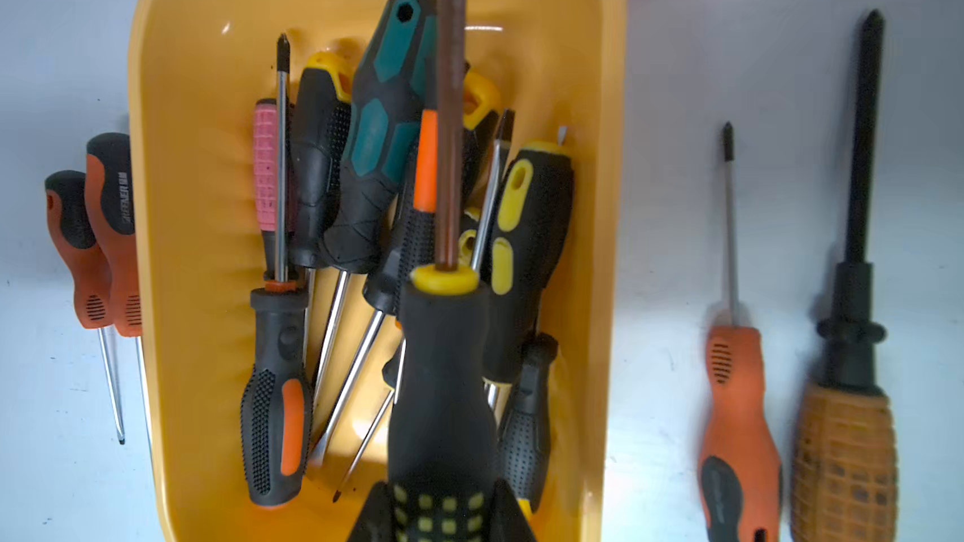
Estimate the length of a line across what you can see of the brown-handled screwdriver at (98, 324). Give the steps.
Physical span: about 14.0 cm
Edge pixels: (59, 171), (123, 417)
Apparent span = sqrt((123 - 59)^2 + (417 - 171)^2) = 254 px
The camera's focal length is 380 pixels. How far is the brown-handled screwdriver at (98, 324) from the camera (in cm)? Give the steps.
Depth = focal length * physical span / apparent span = 380 * 14.0 / 254 = 20.9 cm
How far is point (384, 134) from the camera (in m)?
0.147
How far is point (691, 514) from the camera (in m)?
0.163
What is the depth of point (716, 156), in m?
0.148
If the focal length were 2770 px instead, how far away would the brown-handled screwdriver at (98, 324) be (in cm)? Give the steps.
Depth = focal length * physical span / apparent span = 2770 * 14.0 / 254 = 152.7 cm
